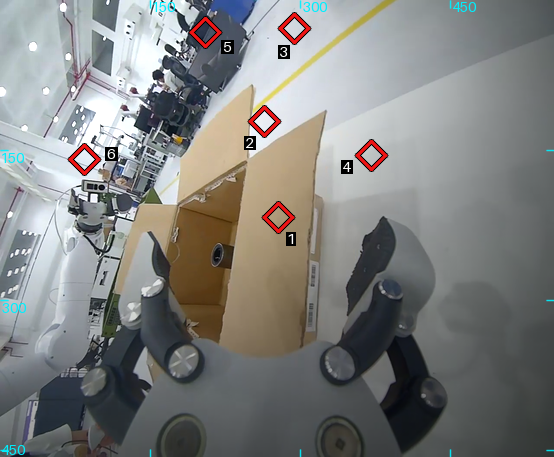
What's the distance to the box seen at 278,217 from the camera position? About 18 cm.
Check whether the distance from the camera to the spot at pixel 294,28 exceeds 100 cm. yep
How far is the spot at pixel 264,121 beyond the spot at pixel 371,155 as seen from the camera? The spot at pixel 264,121 is farther by 180 cm.
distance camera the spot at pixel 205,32 About 257 cm.
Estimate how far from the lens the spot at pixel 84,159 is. About 484 cm from the camera.
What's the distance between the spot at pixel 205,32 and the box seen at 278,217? About 355 cm apart.
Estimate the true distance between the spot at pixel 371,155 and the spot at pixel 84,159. I get 662 cm.
